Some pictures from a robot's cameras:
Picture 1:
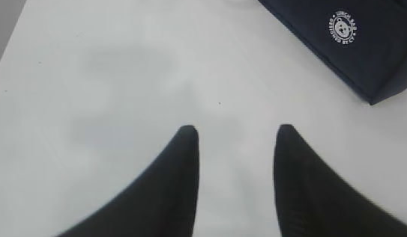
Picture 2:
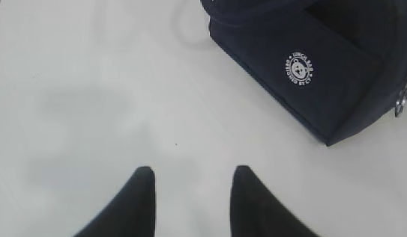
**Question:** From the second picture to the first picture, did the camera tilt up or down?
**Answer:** down

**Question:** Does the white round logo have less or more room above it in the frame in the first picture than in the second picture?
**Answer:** less

